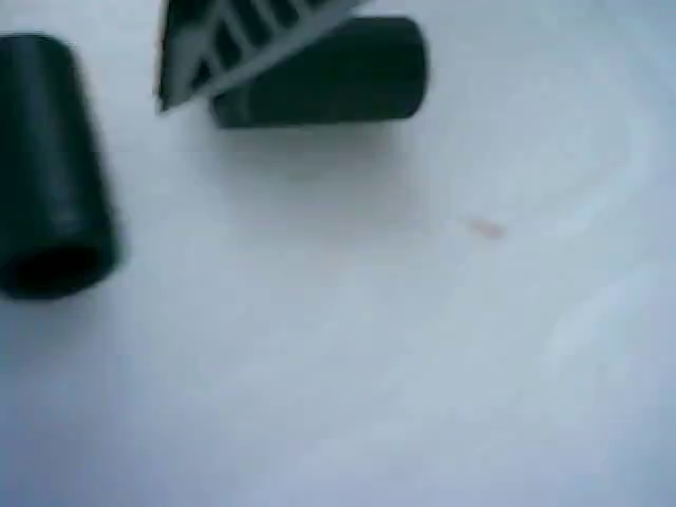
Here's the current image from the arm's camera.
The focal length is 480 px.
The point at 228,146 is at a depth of 17.8 cm.
